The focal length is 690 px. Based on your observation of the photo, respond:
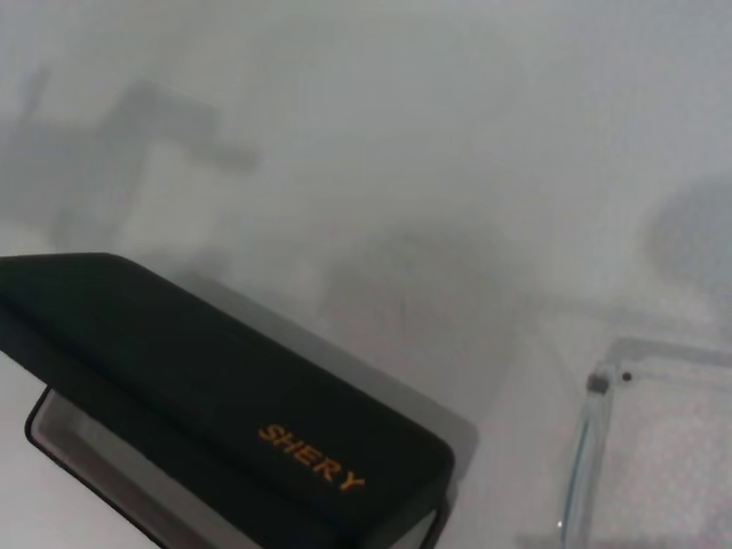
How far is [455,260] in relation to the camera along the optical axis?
0.264 m

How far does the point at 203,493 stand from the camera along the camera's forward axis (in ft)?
0.571

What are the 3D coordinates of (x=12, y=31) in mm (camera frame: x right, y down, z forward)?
(-206, -140, 397)

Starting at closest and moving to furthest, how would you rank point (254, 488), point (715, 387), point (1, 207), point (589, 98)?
1. point (254, 488)
2. point (715, 387)
3. point (589, 98)
4. point (1, 207)

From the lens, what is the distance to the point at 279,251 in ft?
0.954

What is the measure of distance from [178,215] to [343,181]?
0.258ft

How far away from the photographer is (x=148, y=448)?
182mm

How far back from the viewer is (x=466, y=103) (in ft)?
0.950

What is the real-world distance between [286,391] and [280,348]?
0.103 ft

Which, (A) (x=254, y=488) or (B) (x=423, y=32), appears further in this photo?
(B) (x=423, y=32)

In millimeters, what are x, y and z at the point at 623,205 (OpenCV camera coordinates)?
(90, -26, 251)

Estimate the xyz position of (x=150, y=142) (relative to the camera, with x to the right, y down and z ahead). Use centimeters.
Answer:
(-10.7, -6.5, 33.4)

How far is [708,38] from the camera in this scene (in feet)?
0.871

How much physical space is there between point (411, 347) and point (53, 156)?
8.61 inches

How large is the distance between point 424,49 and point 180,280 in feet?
0.484

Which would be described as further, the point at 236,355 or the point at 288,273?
the point at 288,273

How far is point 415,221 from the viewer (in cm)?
27.5

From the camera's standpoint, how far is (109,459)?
0.853ft

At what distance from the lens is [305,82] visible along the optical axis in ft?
1.054

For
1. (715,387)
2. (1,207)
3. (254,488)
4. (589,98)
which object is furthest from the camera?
(1,207)

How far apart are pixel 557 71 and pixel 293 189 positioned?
0.392 feet

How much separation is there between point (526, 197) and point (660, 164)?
48 mm
